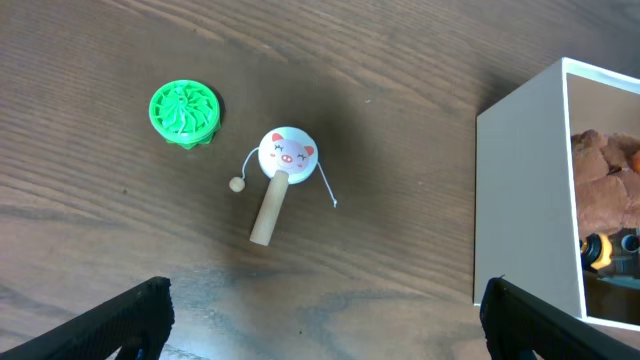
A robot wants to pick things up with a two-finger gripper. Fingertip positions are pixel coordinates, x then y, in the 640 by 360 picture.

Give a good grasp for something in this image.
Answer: [[143, 134], [231, 106]]

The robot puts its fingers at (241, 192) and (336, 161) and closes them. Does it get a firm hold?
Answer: No

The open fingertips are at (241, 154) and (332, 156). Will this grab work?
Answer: Yes

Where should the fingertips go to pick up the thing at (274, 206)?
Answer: [[254, 134], [296, 202]]

